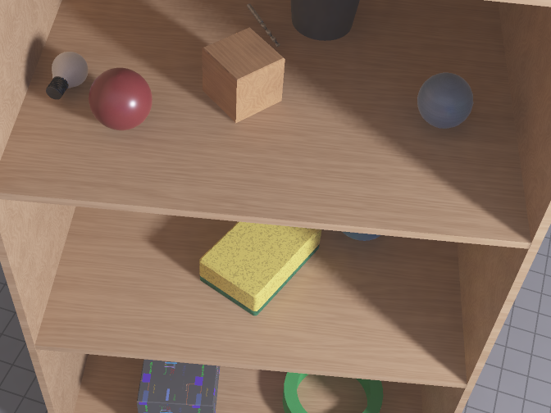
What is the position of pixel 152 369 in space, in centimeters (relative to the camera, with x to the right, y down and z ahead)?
(-12.0, 15.9, 86.0)

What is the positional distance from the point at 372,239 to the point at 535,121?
25.4 centimetres

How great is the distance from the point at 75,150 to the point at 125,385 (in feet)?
1.265

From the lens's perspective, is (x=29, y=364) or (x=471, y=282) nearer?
(x=471, y=282)

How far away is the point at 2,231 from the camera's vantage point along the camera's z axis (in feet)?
2.011

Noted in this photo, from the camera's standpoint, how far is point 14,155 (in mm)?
597

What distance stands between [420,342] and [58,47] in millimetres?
379

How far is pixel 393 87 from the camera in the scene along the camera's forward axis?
2.171 feet

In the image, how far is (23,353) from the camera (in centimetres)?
94.1

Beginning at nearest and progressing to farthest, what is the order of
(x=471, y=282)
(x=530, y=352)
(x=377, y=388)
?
(x=471, y=282)
(x=377, y=388)
(x=530, y=352)

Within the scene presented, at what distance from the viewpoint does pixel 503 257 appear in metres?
0.641

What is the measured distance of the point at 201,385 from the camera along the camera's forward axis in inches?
33.51

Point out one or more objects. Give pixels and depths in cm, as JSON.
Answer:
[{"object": "bulb", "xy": [66, 74], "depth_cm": 62.2}, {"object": "ball", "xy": [120, 98], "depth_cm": 58.5}, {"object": "sponge", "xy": [257, 261], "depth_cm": 75.0}]

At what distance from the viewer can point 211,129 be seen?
62.3 centimetres

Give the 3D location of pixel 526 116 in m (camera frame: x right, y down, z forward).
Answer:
(0.177, -0.063, 0.612)

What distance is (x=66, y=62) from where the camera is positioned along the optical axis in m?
0.623

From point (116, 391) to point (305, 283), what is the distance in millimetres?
264

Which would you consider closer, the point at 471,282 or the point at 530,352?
the point at 471,282
